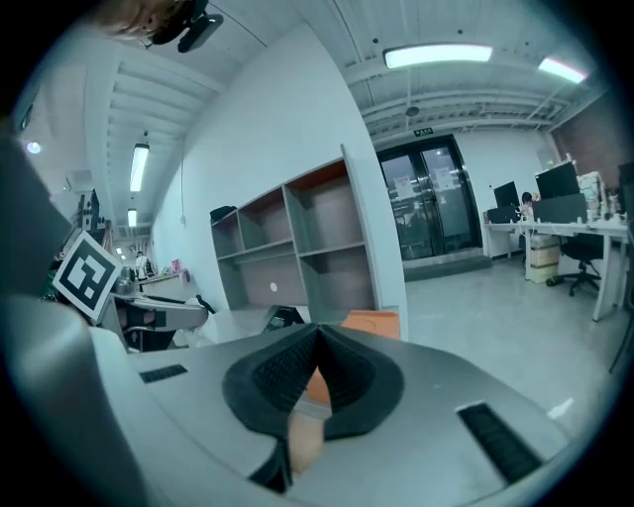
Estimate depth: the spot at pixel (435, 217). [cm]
243.7 centimeters
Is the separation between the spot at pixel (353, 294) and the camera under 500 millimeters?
No
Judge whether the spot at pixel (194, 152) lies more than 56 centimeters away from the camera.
Yes
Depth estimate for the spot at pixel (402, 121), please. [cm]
192.6 centimeters
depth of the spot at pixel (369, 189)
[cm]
52.8 centimeters
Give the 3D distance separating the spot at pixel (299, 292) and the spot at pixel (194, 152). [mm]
1792 millimeters
